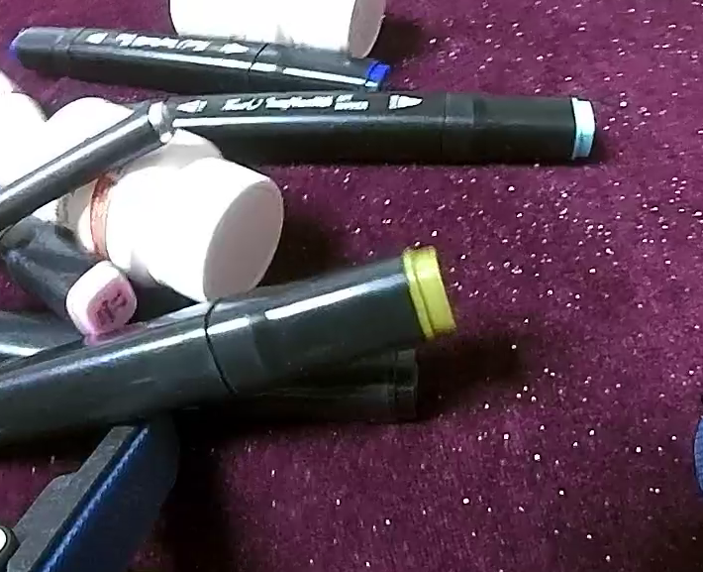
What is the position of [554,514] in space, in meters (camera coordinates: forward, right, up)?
(0.102, 0.036, -0.043)

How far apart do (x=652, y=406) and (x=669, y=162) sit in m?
0.068

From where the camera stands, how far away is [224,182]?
114mm

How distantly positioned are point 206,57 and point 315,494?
0.118 meters

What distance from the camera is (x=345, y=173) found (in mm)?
150

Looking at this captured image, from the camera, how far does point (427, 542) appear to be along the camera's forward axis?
0.338ft

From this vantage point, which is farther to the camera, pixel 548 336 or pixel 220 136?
pixel 220 136

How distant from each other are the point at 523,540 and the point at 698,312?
0.206 feet

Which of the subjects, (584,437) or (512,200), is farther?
(512,200)

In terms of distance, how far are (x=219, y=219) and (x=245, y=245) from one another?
0.010 meters

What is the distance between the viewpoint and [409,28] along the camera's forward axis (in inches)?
7.02

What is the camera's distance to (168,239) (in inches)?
4.40

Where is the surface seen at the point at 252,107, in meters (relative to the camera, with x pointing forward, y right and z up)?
(0.145, -0.025, 0.043)

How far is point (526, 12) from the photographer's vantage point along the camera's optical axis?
0.582ft

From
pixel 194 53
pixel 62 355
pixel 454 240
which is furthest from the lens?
pixel 194 53

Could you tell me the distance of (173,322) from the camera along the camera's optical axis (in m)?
0.100

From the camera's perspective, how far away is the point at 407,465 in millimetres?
111

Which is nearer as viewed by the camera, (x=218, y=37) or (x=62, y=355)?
(x=62, y=355)

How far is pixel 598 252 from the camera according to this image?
129mm

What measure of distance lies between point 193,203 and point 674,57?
0.148 meters

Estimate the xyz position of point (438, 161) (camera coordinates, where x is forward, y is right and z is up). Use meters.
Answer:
(0.145, 0.021, 0.030)

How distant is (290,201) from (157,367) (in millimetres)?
62

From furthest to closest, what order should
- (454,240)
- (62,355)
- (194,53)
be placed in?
(194,53) > (454,240) > (62,355)
